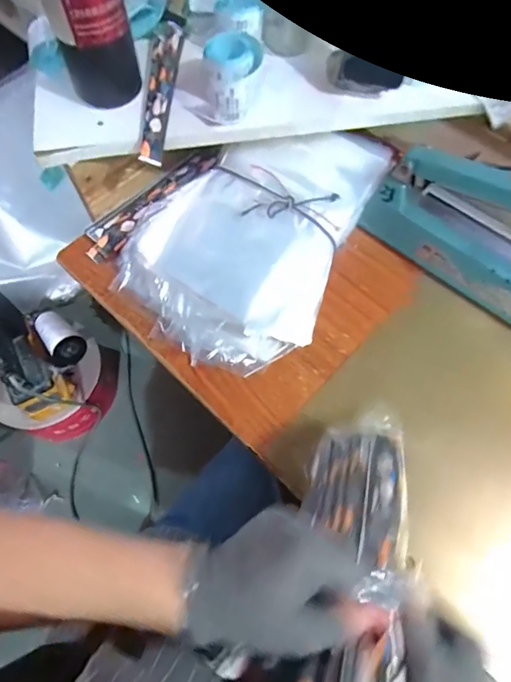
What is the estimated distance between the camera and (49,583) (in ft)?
0.84

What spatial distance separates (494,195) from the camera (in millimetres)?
470

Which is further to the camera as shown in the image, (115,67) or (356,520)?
(115,67)

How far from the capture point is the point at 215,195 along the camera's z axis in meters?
0.53

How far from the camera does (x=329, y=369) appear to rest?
0.51m

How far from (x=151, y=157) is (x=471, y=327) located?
475mm

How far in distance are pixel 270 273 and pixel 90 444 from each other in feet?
2.30

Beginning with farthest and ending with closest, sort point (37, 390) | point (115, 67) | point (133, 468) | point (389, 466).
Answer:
1. point (133, 468)
2. point (37, 390)
3. point (115, 67)
4. point (389, 466)

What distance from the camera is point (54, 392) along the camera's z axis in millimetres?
785

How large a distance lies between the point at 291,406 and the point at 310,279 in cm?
15.9

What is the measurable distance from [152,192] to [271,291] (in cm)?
24.2

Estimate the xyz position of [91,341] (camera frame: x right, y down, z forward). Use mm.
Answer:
(-360, 2, 910)

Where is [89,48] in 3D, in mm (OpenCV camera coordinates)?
(-177, -312, 442)

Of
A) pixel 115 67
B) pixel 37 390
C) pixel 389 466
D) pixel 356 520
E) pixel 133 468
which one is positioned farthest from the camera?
pixel 133 468

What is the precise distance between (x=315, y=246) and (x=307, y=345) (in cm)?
12.5

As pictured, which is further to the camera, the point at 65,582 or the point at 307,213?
the point at 307,213

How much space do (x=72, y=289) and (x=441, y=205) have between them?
2.158 ft

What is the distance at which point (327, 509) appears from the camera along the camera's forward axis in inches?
14.05

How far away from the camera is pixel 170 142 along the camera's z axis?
48.9 centimetres

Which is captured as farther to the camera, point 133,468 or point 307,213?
point 133,468

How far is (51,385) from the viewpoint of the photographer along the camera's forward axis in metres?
0.78

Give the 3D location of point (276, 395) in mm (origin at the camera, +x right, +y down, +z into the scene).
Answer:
(25, 66, 497)

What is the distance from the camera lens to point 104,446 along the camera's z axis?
3.211 feet
